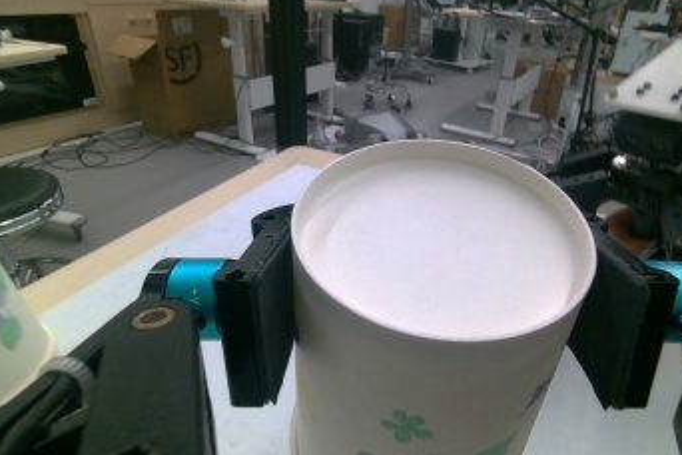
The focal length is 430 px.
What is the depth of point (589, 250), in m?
0.082
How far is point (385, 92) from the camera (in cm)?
344.4
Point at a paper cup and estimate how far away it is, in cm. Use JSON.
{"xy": [445, 256], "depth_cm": 8.5}
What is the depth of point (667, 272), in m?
0.078
